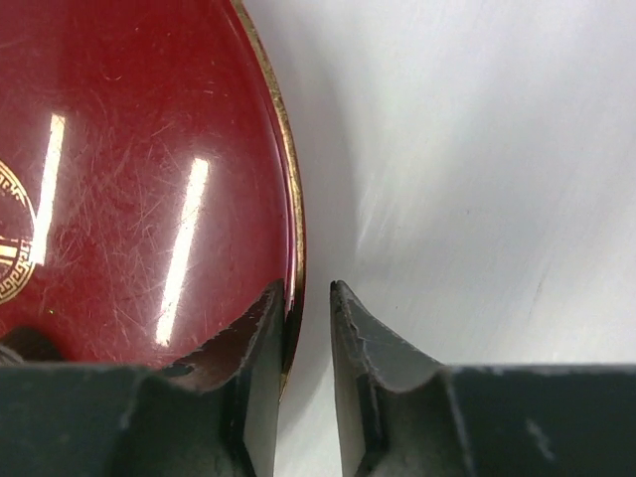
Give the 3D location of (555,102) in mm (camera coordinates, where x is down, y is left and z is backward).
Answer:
(-42, -74, -134)

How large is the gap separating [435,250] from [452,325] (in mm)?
28

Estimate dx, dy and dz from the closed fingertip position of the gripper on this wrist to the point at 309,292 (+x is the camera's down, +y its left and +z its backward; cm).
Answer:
(0.3, -0.1, -1.0)

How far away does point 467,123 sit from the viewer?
0.459 feet

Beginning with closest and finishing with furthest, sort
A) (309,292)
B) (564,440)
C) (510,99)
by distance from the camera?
(564,440)
(510,99)
(309,292)

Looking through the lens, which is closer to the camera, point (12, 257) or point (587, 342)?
point (587, 342)

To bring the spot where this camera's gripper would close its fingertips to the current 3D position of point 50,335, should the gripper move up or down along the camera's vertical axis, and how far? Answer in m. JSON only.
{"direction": "down", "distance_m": 0.024}

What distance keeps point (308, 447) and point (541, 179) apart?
0.132m

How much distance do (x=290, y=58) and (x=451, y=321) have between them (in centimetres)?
10.7

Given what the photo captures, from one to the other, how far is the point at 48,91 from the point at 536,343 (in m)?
0.200

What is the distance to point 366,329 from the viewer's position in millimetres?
98

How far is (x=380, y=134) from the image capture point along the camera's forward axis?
0.476 feet

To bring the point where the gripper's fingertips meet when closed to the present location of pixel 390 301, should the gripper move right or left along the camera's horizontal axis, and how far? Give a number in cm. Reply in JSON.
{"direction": "right", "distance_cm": 3.0}

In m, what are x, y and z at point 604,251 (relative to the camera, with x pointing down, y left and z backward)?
(0.004, -0.093, -0.140)

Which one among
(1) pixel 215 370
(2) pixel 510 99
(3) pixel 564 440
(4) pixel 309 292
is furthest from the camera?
(4) pixel 309 292

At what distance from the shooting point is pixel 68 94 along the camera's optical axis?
6.19 inches

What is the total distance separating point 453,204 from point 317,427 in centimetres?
10.1

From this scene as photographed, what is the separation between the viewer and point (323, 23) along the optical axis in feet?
0.464

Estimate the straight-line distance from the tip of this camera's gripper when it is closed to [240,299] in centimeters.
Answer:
2.6

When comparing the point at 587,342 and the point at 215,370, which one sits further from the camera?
the point at 587,342

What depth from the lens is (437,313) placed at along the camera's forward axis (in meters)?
0.153

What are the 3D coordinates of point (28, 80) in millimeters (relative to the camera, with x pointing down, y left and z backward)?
(-60, 110, -159)

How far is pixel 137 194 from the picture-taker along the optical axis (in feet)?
0.520

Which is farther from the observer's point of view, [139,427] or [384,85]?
[384,85]

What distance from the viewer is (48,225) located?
16.9 cm

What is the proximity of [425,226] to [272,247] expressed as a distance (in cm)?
5.3

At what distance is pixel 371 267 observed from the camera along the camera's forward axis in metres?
0.154
